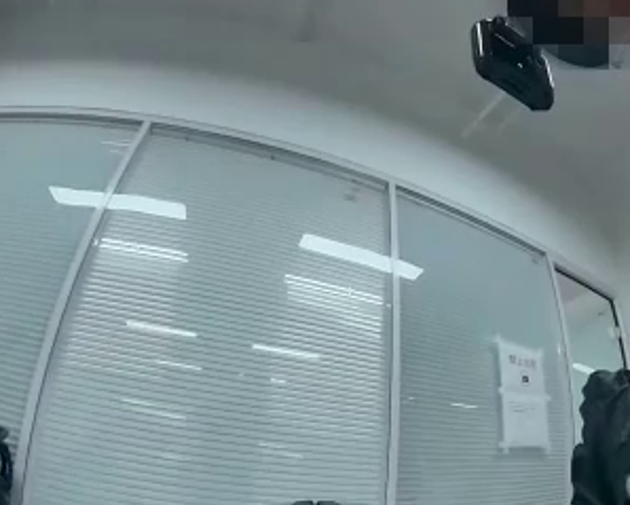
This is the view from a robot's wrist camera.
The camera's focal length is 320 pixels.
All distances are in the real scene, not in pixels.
Based on this photo, what's the distance between point (383, 468) and point (267, 320)?
Answer:
515 mm
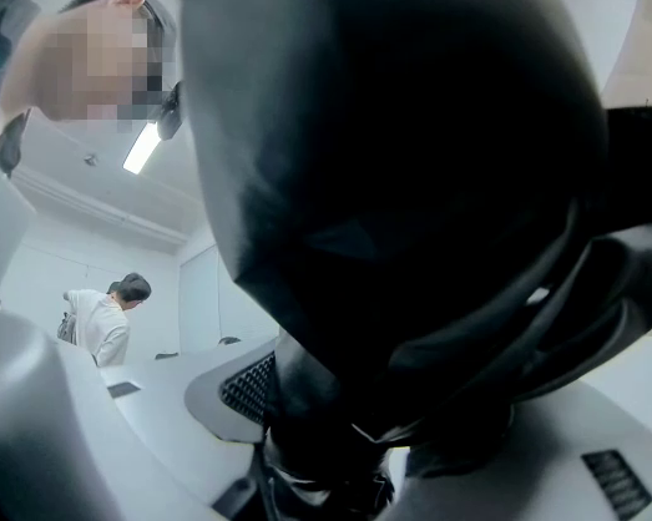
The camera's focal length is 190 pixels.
Based on this photo, what's the distance between point (238, 325) and point (208, 236)?
Answer:
1118 mm
